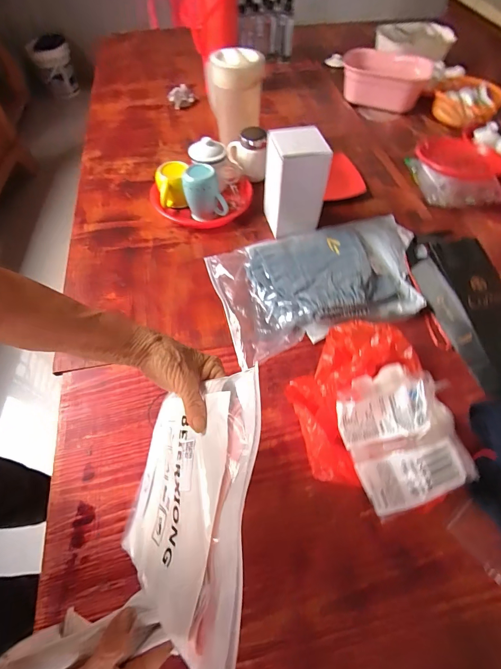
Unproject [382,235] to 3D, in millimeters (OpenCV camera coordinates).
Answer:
(317, -237, 782)

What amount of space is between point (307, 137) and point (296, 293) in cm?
33.0

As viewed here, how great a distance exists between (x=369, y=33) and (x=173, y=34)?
36.21 inches

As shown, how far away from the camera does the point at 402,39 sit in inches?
53.00

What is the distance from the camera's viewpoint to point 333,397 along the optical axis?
51.1 centimetres

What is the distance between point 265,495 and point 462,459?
289 millimetres

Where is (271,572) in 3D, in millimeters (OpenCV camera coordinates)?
(29, 331, 447)

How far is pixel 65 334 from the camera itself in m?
0.324

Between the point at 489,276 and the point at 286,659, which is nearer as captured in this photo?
the point at 286,659

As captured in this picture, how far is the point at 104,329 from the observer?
33.7 centimetres

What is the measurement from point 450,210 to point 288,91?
2.605ft

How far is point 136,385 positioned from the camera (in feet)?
1.938

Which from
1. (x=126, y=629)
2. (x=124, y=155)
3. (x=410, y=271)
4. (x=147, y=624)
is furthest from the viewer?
(x=124, y=155)

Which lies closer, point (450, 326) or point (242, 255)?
point (450, 326)

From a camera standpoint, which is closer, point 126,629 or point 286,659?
point 126,629

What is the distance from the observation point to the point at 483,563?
1.481ft

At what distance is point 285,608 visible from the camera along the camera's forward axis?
1.396 ft

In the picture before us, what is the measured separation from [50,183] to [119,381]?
1782 mm

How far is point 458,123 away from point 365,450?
1.241m

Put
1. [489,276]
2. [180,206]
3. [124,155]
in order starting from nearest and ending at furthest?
[489,276]
[180,206]
[124,155]

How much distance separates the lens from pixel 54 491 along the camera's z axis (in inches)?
19.93

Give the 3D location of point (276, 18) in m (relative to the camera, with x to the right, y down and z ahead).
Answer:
(0.102, -1.250, 1.307)

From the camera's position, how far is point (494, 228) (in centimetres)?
85.1
